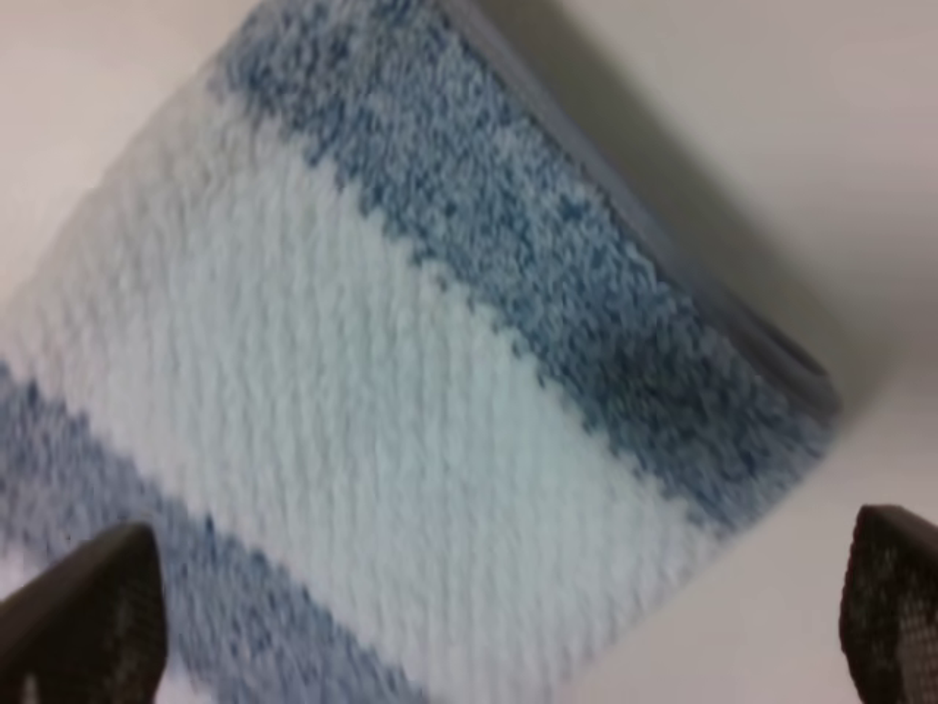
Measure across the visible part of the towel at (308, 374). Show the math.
True span ~ 17.7 cm
Edges: (113, 168), (583, 663)
Apparent span = sqrt((583 - 113)**2 + (663 - 168)**2) = 683 px
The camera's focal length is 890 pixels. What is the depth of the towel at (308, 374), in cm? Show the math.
Distance from the camera = focal length * true span / apparent span = 890 * 17.7 / 683 = 23.1 cm
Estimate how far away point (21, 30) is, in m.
0.225
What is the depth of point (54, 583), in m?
0.101
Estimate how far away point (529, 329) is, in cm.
21.3
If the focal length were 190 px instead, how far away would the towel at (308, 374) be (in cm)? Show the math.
Distance from the camera = focal length * true span / apparent span = 190 * 17.7 / 683 = 4.9 cm
